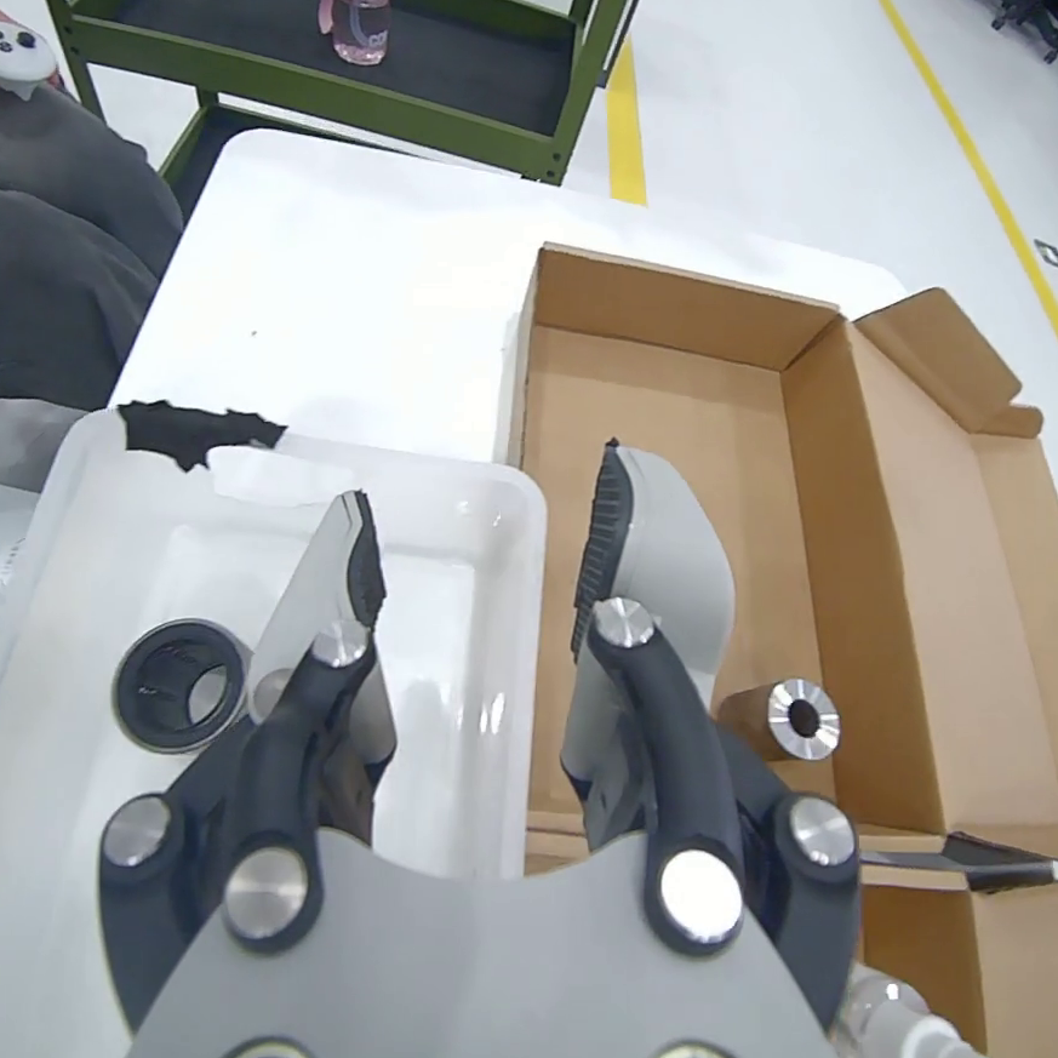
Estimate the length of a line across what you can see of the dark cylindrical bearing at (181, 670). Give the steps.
Actual size ≈ 5.0 cm
Edge pixels: (173, 752), (186, 620)
Size in pixels = √((186 − 173)² + (752 − 620)²) = 133 px
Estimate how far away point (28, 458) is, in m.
0.862
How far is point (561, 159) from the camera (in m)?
0.742
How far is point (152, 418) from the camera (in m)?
0.233
